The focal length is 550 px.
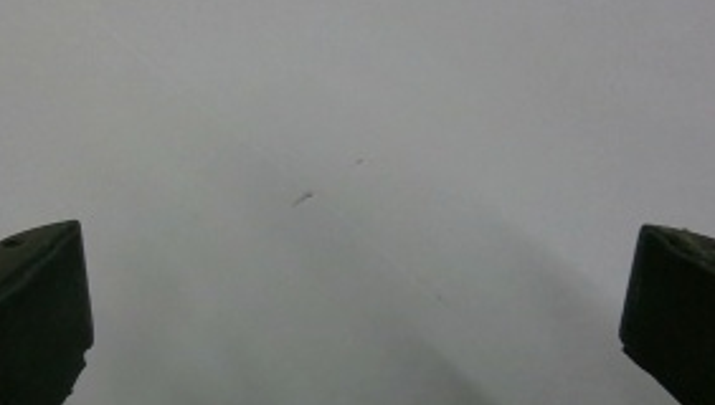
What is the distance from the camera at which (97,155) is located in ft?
0.47

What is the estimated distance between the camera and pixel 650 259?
8.7cm

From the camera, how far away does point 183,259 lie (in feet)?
0.43

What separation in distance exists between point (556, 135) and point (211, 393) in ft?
0.38

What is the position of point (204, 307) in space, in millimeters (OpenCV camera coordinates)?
(-36, 24, 125)

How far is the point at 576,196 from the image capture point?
153mm

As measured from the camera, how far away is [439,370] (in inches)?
4.89

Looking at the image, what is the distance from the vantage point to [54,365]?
0.07 m

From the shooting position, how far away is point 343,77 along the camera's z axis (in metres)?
0.17

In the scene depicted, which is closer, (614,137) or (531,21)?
(614,137)

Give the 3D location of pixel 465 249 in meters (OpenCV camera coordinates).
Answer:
(0.027, 0.012, 0.141)

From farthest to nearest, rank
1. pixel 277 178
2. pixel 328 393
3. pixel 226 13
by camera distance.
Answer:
pixel 226 13 > pixel 277 178 > pixel 328 393

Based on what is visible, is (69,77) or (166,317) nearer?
(166,317)

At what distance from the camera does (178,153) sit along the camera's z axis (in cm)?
14.6

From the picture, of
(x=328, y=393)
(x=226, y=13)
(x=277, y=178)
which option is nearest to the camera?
(x=328, y=393)

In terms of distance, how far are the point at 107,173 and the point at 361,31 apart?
89 mm

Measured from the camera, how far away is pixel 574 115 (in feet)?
0.55

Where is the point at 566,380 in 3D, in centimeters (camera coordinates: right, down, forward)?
(4.6, 4.0, 12.7)

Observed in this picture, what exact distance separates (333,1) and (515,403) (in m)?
0.13

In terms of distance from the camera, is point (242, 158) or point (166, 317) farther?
point (242, 158)

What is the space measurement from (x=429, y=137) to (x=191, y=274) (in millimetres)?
75

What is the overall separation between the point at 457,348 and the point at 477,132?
0.06 m
